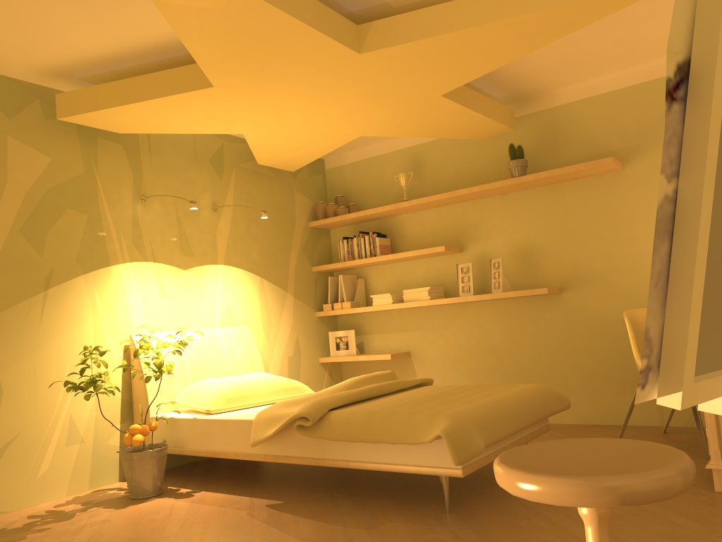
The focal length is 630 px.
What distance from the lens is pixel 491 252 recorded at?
4858 millimetres

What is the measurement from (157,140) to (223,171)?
1.99 feet

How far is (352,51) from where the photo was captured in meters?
3.05

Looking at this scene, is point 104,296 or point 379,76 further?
point 104,296

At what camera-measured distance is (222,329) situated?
4.54 metres

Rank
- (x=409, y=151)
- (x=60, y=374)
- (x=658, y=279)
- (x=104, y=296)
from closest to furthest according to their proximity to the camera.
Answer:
(x=658, y=279)
(x=60, y=374)
(x=104, y=296)
(x=409, y=151)

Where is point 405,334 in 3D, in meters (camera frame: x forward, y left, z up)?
(5.30, -0.37, -0.54)

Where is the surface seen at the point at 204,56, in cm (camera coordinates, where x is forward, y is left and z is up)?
(297, 75, 102)

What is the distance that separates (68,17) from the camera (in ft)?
9.79

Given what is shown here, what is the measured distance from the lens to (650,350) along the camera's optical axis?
52 centimetres

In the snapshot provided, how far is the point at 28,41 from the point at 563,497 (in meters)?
3.34

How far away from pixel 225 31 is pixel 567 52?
2.22 metres

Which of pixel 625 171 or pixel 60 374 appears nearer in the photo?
pixel 60 374

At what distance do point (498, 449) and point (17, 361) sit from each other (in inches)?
102

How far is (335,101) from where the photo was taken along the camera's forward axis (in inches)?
146

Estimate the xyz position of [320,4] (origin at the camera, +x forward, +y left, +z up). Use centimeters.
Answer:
(285, 18, 121)

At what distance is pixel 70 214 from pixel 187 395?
4.29 feet

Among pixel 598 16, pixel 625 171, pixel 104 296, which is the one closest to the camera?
pixel 598 16

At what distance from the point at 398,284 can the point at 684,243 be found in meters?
4.85

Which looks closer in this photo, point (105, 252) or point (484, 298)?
point (105, 252)

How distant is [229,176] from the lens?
191 inches

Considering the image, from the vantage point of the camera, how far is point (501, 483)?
3.69 ft

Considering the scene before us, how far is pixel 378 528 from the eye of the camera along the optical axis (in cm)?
253
